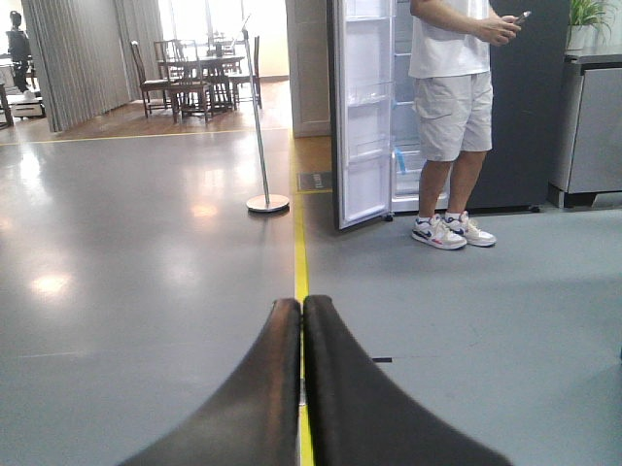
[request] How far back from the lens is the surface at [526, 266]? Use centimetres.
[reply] The camera is 205 centimetres from the surface at [526, 266].
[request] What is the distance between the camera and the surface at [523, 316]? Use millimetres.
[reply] I'd say 1705 millimetres.
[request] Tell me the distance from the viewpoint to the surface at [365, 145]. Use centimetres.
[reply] Estimated at 236 centimetres.
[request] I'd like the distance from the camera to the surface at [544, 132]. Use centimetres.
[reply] It's about 247 centimetres away.
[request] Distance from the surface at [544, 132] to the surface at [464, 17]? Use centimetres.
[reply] Around 95 centimetres.
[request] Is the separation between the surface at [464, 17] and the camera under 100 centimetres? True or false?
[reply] False.
